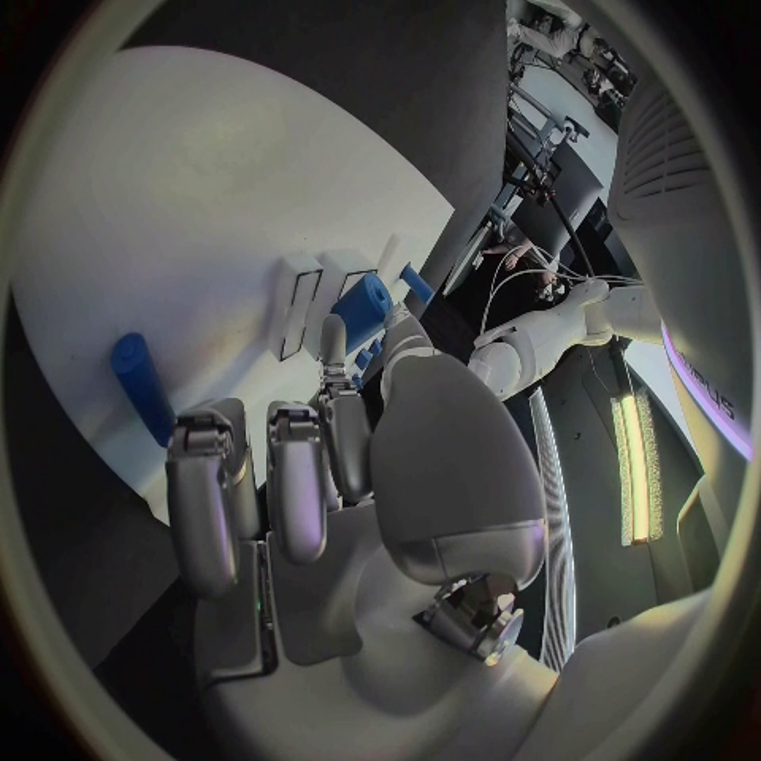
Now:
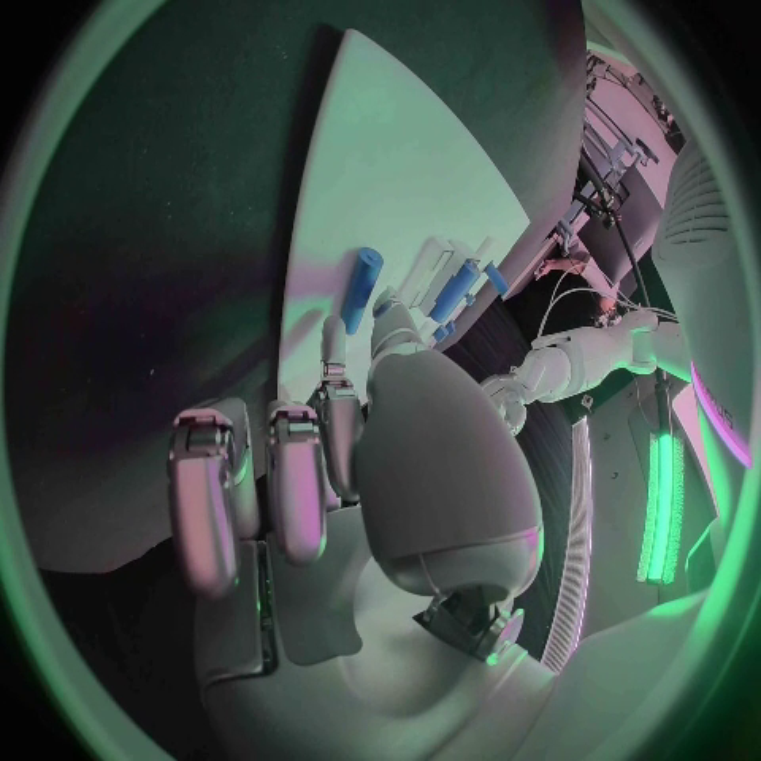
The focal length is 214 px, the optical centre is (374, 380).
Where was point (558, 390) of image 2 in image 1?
[510, 387]
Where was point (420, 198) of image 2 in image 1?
[223, 215]
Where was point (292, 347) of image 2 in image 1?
[132, 463]
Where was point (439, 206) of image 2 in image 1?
[274, 214]
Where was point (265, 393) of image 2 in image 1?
[137, 505]
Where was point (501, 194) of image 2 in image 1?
[397, 174]
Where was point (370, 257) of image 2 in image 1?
[153, 342]
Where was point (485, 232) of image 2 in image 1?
[387, 231]
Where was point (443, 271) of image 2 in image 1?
[317, 302]
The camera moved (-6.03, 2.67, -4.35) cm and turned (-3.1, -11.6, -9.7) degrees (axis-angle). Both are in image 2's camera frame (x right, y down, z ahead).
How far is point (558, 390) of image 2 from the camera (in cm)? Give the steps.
Match in image 1: (510, 387)
Lens distortion: too large to triangulate
Depth ≈ 32.7 cm
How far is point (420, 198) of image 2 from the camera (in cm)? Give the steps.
Match in image 1: (223, 215)
Lens distortion: too large to triangulate
Depth ≈ 10.7 cm
